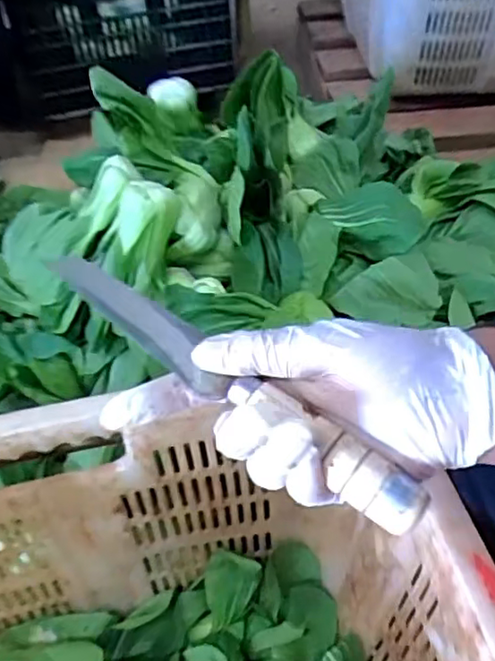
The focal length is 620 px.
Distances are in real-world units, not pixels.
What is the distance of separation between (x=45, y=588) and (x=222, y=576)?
15.3cm

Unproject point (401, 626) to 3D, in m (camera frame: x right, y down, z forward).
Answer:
(0.111, 0.212, 0.430)

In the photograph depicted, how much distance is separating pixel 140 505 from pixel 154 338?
9.61 inches

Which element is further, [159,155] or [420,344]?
[159,155]

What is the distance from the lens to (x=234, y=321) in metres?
0.502

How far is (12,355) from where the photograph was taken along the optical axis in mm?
603

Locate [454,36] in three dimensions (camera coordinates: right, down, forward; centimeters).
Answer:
(34.2, -48.2, 105.5)

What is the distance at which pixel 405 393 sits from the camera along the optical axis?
247mm

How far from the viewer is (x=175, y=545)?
0.525 m

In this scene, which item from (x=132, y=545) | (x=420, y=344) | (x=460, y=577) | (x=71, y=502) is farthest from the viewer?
(x=132, y=545)

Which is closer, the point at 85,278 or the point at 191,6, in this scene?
the point at 85,278

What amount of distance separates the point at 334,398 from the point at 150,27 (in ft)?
3.347

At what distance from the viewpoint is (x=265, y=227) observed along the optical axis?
2.008ft

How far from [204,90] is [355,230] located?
0.695 m

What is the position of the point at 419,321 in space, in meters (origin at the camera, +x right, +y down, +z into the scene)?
(0.158, -0.008, 0.568)

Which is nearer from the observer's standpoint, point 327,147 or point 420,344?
point 420,344

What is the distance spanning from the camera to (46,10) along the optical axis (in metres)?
1.049

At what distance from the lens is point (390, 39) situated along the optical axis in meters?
1.072

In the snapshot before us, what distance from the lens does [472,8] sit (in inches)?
40.19

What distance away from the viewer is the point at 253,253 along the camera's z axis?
598 millimetres

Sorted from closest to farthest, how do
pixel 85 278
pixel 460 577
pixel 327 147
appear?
pixel 85 278 < pixel 460 577 < pixel 327 147

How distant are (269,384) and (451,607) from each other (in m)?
0.177

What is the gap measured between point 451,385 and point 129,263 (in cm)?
37.5
